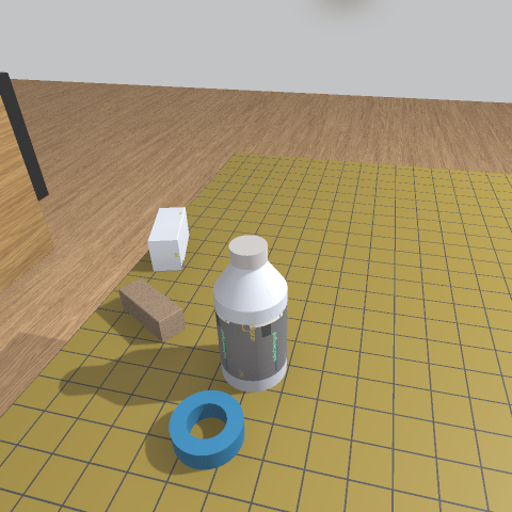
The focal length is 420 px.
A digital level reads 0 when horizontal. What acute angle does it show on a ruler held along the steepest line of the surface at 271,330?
90°
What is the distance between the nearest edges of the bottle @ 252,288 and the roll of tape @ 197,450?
20 mm
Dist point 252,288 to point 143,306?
161 mm
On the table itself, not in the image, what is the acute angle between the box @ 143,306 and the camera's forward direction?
43°
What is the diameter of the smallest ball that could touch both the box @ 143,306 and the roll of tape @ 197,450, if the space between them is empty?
89 mm
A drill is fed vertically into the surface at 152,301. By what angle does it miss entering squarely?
0°
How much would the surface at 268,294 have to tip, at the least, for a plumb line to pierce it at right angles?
56°
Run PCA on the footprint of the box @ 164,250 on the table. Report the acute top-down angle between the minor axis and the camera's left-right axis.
0°
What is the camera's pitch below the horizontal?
34°
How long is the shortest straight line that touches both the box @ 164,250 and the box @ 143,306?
50 mm
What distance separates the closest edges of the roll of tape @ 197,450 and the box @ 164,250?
208 mm
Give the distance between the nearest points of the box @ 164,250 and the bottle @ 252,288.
153 mm
